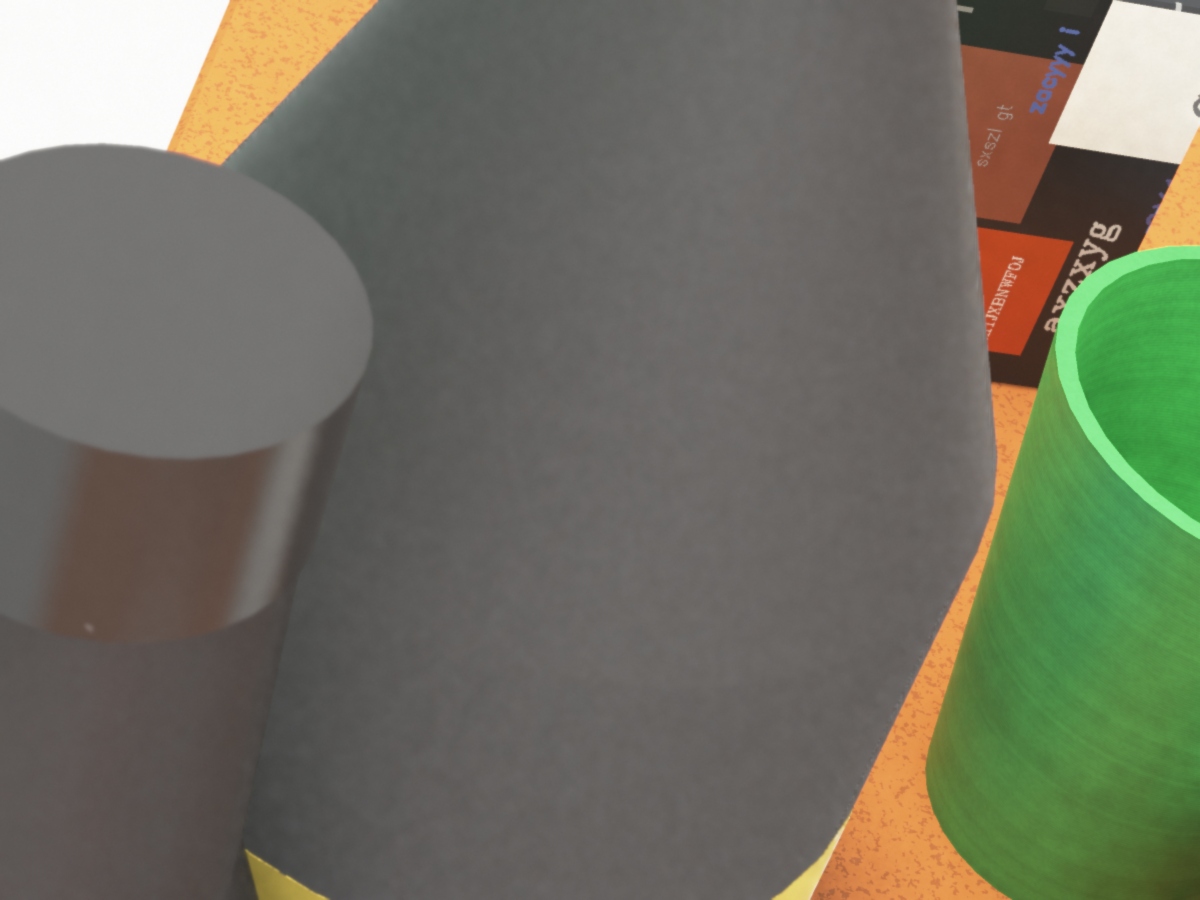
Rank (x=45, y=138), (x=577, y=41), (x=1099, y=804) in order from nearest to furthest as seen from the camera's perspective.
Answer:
(x=577, y=41), (x=1099, y=804), (x=45, y=138)

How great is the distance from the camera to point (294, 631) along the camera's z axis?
0.27 meters

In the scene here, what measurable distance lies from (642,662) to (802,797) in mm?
31

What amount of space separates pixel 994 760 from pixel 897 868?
0.03 meters

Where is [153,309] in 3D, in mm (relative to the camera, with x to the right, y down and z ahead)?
(-29, -9, 208)

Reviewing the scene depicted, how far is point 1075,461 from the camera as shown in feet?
1.49

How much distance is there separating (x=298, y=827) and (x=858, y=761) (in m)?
0.05

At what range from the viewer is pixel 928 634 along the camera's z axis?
27.9 centimetres

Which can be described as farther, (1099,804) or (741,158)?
(1099,804)

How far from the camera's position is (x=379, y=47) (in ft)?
0.85

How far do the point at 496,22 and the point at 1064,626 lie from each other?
240 mm

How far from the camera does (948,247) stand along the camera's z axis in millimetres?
261

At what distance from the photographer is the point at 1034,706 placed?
482mm

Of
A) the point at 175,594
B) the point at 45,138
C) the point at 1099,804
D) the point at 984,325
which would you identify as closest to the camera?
the point at 175,594

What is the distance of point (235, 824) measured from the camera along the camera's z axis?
9.29 inches

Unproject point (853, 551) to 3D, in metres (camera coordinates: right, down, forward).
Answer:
(0.021, 0.008, 0.263)

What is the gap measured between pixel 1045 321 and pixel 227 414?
40.1cm

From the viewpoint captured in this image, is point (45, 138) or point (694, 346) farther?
point (45, 138)

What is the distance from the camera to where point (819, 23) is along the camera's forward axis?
0.793 ft

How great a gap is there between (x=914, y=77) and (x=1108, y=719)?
238mm

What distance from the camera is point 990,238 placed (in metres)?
0.57

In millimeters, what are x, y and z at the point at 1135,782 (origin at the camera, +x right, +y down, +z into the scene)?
(79, 49, 478)
